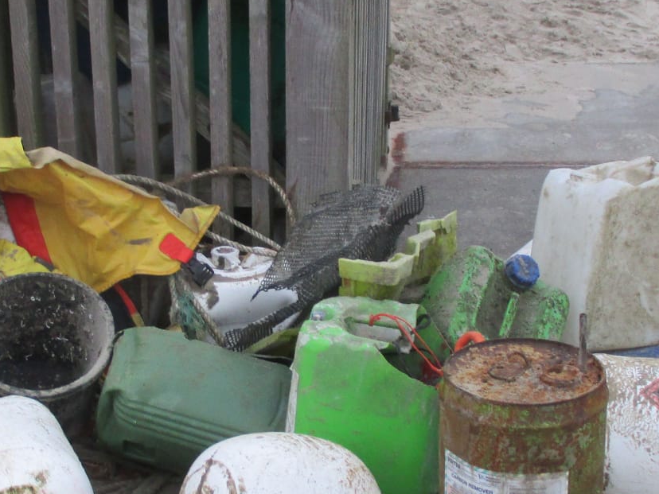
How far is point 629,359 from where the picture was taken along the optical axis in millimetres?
3004

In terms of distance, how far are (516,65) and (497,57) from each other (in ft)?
0.52

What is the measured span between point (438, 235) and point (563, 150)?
284 centimetres

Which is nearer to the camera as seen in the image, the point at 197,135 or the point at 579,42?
the point at 197,135

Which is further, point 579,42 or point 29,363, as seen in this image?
point 579,42

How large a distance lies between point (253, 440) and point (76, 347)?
3.55 feet

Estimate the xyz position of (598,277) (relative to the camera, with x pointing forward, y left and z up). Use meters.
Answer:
(3.35, -0.78, -0.09)

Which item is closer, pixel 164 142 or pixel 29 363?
pixel 29 363

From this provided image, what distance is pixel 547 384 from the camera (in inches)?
96.8

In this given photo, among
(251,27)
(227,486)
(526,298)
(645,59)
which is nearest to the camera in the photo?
(227,486)

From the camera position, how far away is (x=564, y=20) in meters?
9.09

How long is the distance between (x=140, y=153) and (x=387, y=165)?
2055 mm

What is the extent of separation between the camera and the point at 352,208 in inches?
146

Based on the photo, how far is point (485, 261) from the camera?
127 inches

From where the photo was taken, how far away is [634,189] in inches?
131

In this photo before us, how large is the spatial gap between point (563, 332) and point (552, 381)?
0.88 meters

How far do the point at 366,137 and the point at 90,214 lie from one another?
1.71 metres

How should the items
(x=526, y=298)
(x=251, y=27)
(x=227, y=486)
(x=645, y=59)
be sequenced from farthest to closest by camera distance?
(x=645, y=59) > (x=251, y=27) > (x=526, y=298) > (x=227, y=486)

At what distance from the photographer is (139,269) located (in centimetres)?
362

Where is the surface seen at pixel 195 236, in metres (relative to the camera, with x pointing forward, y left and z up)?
(3.74, 0.44, 0.03)

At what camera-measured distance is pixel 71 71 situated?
4.10 metres

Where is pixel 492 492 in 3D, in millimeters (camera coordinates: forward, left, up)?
(2420, -344, -522)

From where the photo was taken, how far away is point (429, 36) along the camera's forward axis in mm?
8161
